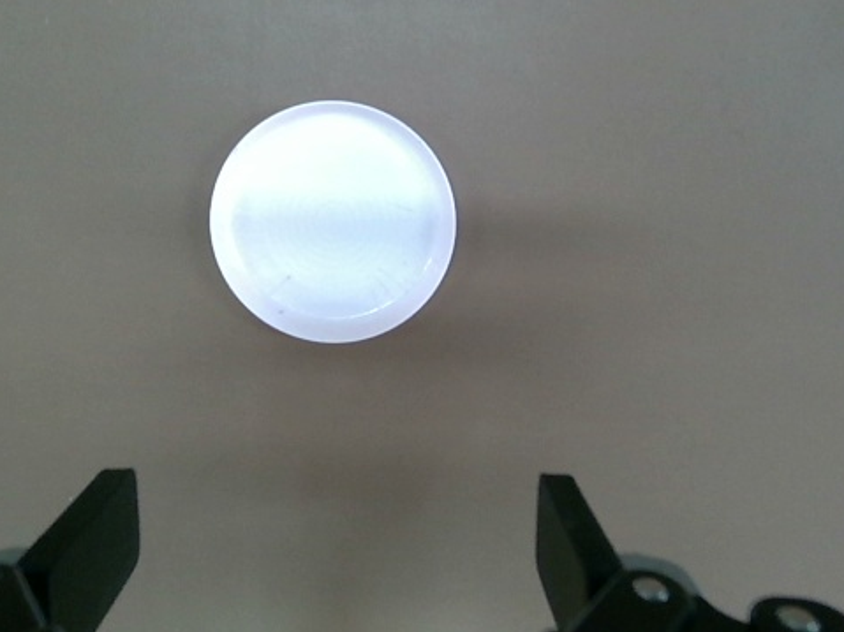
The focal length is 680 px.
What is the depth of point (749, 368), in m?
0.56
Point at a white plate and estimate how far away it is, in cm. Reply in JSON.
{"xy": [332, 220], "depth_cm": 53.0}
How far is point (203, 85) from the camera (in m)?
0.51
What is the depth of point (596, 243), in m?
0.54
